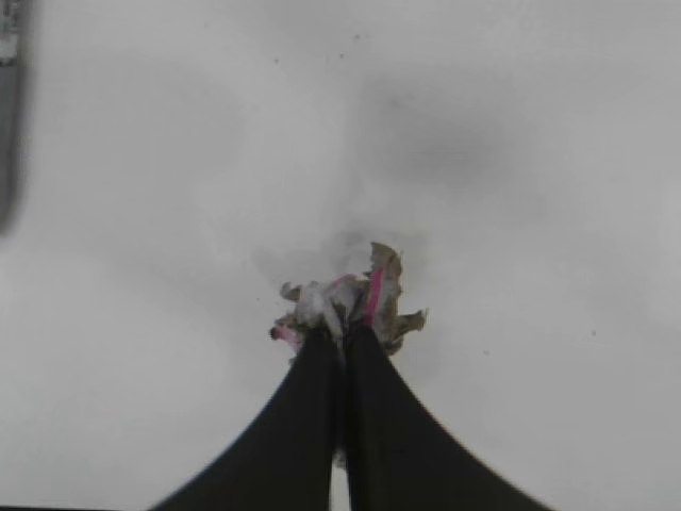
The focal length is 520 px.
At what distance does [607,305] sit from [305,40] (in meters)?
0.117

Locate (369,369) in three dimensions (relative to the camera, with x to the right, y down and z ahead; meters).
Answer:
(0.005, 0.025, 0.096)

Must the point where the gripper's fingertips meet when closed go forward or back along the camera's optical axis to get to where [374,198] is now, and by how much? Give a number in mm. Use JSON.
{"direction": "forward", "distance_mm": 22}

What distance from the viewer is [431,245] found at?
0.150m

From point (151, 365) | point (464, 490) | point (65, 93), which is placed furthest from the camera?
point (151, 365)

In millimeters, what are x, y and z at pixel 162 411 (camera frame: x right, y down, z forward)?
(-60, 59, 177)

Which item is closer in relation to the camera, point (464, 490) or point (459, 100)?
point (464, 490)

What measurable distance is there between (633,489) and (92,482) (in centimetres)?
20.0

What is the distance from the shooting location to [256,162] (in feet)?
0.454

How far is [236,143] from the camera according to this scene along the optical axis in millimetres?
136

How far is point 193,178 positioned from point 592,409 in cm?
15.0

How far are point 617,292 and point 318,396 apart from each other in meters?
0.112

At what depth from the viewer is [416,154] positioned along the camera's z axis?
0.138m

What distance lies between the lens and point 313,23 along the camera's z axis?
0.403 ft

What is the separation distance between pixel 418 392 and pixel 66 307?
0.373ft

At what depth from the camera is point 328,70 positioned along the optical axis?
128mm

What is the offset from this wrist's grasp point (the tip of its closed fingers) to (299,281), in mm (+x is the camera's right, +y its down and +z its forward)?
(-12, -12, 34)

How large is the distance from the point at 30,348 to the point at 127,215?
0.194ft

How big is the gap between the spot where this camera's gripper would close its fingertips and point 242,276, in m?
0.045

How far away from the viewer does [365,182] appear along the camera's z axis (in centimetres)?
14.1

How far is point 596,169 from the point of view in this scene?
14.0cm

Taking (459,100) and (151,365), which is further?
(151,365)

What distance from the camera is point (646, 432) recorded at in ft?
0.603

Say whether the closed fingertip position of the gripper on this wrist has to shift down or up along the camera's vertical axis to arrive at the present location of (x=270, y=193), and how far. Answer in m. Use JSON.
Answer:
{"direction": "up", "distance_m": 0.037}

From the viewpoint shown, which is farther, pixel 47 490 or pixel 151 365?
pixel 47 490

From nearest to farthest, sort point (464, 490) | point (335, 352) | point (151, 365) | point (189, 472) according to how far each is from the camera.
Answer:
point (464, 490) → point (335, 352) → point (151, 365) → point (189, 472)

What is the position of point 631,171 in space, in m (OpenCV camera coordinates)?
(0.077, -0.017, 0.140)
